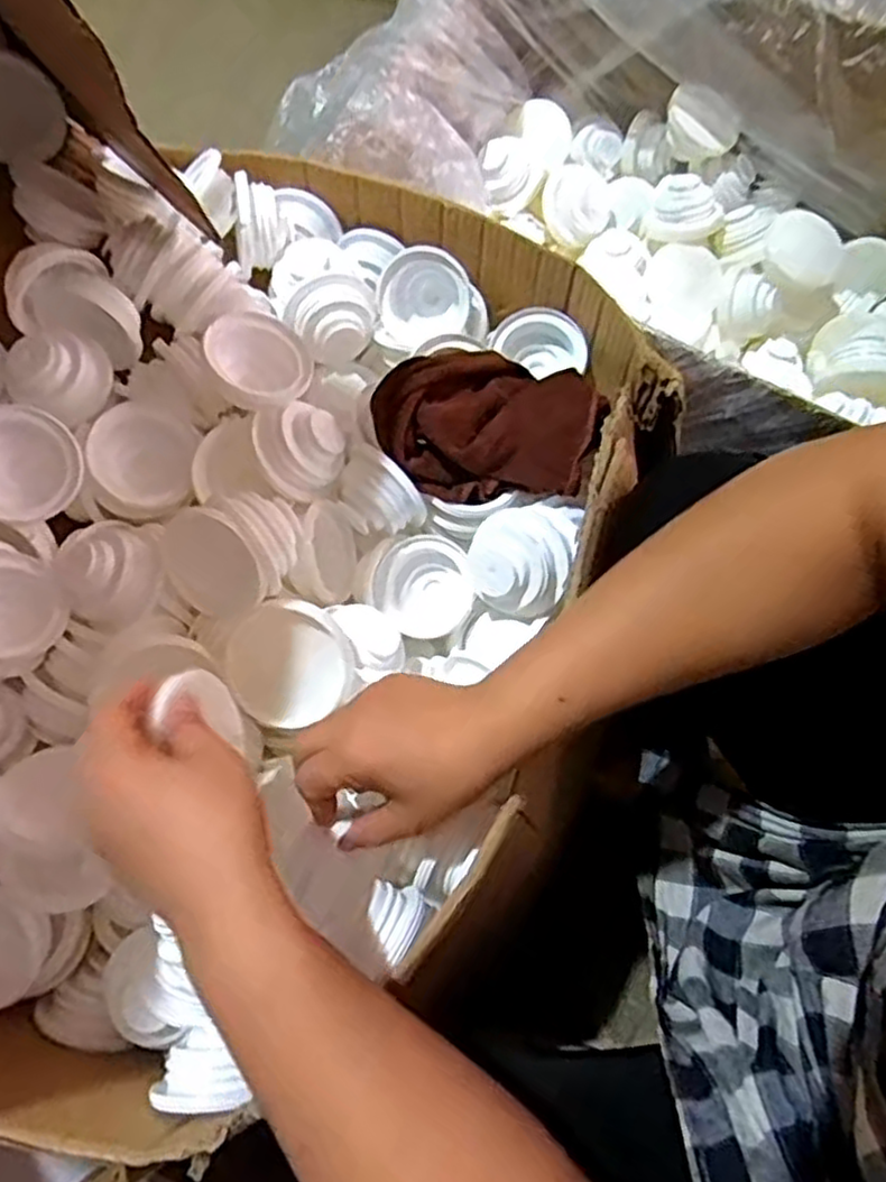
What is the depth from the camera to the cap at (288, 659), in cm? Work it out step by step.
Opposite edges: (221, 666), (356, 666)
Actual span across the view ≈ 8.8 cm
Span in the image = 356 − 221 = 135 px
Focal length ≈ 780 px
Distance = focal length × actual span / span in the image = 780 × 8.8 / 135 = 50.8 cm
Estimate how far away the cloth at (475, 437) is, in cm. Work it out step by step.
Opposite edges: (369, 411), (608, 411)
Actual span across the view ≈ 17.0 cm
Span in the image = 608 − 369 = 239 px
Distance = focal length × actual span / span in the image = 780 × 17.0 / 239 = 55.5 cm
